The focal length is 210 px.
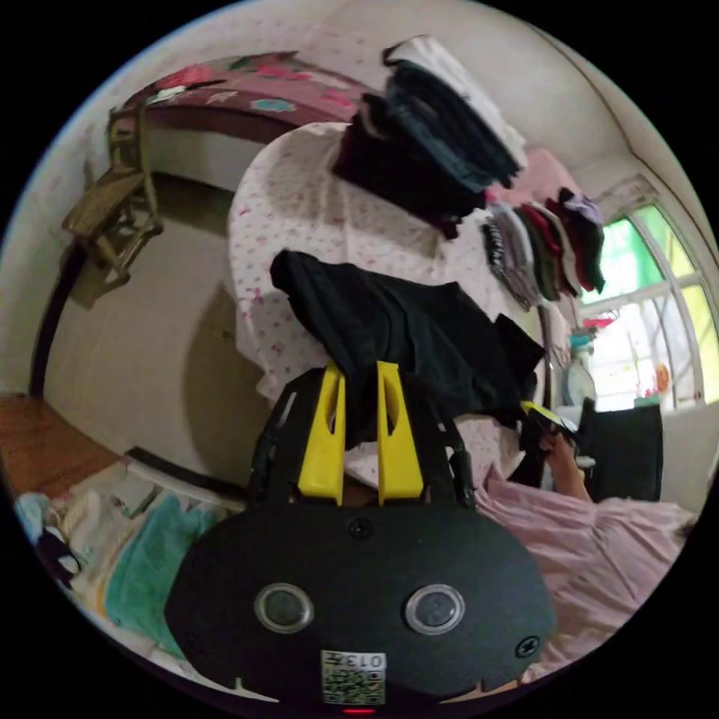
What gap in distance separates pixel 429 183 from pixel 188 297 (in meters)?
1.209

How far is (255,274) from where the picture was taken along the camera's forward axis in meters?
0.276

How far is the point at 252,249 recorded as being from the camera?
27.5 cm

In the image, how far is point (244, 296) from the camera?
0.266m

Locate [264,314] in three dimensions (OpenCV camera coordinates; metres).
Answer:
(-0.138, -0.072, 0.278)

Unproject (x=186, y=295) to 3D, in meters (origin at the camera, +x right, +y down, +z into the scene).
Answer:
(-0.946, -0.380, 0.876)

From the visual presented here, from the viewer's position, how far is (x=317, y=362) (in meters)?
0.306

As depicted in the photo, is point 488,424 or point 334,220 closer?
point 334,220

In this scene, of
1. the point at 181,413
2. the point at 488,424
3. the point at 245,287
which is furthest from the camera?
the point at 181,413

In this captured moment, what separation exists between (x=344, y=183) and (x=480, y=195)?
355 mm

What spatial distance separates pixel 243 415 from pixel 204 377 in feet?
0.923

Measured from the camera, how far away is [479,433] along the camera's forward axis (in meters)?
0.485

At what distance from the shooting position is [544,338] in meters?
0.928

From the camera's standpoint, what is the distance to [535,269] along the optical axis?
1.923ft

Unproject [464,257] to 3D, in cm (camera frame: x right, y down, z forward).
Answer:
(33.3, -34.7, 58.1)

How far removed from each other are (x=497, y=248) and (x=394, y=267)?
58.8 centimetres

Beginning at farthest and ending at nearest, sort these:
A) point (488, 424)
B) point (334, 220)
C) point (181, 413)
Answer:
1. point (181, 413)
2. point (488, 424)
3. point (334, 220)

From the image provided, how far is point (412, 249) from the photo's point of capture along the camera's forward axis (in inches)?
17.79

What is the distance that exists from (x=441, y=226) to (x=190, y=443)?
1.389 metres

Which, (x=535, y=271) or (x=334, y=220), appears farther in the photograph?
(x=535, y=271)

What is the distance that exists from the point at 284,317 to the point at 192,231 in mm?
1322

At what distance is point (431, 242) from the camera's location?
499 millimetres

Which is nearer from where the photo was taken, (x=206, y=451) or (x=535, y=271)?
(x=535, y=271)
